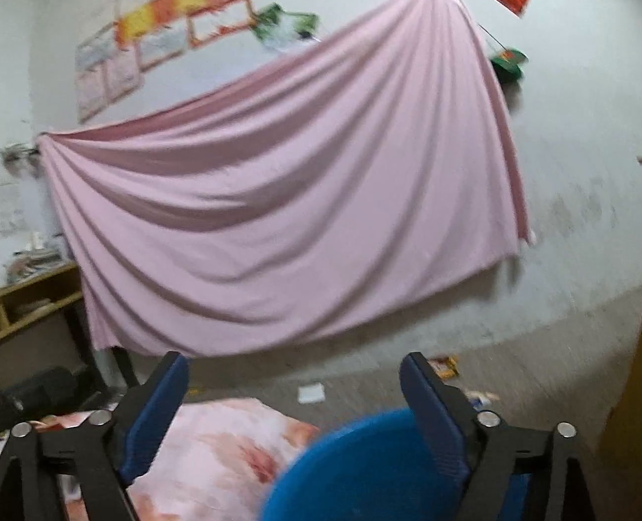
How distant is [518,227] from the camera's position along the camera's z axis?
91.7cm

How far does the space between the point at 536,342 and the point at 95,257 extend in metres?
1.857

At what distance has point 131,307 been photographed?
1.031 meters

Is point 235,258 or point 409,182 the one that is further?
point 235,258

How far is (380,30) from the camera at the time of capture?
0.856 meters

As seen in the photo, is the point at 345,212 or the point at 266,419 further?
the point at 345,212

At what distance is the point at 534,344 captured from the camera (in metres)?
1.016

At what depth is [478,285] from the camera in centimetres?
107.7

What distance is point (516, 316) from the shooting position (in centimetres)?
109.5

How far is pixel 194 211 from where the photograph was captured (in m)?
1.015

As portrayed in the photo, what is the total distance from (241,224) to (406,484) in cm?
92.1

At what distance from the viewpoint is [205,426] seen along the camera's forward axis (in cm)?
30.0

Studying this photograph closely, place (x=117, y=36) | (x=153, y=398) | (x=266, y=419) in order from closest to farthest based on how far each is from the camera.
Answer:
(x=153, y=398) < (x=266, y=419) < (x=117, y=36)

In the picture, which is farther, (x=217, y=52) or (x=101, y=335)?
(x=101, y=335)

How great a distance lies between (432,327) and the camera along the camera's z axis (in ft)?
3.699

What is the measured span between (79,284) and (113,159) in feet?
1.859

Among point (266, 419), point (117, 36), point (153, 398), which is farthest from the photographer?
point (117, 36)

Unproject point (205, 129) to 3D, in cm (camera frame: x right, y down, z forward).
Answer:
(-39.7, -46.6, 95.6)

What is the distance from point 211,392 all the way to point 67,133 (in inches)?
54.18

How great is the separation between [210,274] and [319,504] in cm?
89.7

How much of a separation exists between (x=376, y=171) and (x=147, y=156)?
2.738 feet

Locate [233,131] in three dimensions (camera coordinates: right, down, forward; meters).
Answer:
(-0.290, -0.446, 0.955)

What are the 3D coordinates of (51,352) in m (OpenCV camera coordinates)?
(-1.326, 0.454, 1.027)
